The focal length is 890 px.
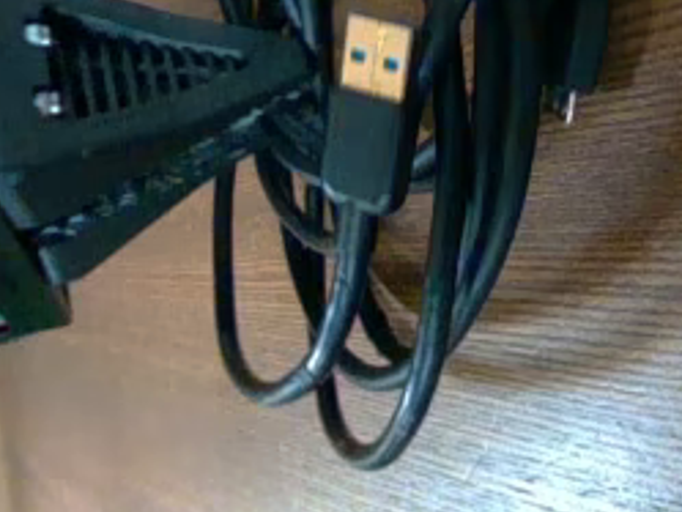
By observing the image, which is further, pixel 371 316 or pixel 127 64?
pixel 371 316

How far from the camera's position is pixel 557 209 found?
177 mm

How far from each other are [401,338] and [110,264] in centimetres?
27.3

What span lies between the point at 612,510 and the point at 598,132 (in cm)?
7.6

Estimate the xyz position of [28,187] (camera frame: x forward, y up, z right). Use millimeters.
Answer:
(201, 15, -66)

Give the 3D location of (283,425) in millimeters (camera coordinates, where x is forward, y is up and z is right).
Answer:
(310, -58, -18)

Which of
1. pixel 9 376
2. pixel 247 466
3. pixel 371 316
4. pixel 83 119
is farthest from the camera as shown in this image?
pixel 9 376

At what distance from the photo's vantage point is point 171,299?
0.398m

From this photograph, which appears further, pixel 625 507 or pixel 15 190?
pixel 15 190

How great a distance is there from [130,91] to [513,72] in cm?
10.1

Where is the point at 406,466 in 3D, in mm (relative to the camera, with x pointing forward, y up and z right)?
(241, -57, 18)

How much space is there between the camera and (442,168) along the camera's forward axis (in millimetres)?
155

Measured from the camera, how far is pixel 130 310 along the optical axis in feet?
1.493

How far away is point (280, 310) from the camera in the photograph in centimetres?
30.2

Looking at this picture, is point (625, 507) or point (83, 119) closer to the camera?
point (625, 507)

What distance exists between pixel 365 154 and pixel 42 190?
8.8 centimetres

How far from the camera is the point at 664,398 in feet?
0.514

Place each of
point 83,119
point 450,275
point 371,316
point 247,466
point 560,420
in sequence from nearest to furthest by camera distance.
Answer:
1. point 450,275
2. point 560,420
3. point 83,119
4. point 371,316
5. point 247,466

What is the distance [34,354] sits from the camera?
27.28 inches

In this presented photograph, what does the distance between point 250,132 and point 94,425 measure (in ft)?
1.253

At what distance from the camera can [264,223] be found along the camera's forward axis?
30.5 centimetres

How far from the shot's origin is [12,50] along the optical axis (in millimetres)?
211

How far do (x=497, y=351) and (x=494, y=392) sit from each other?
0.010 metres
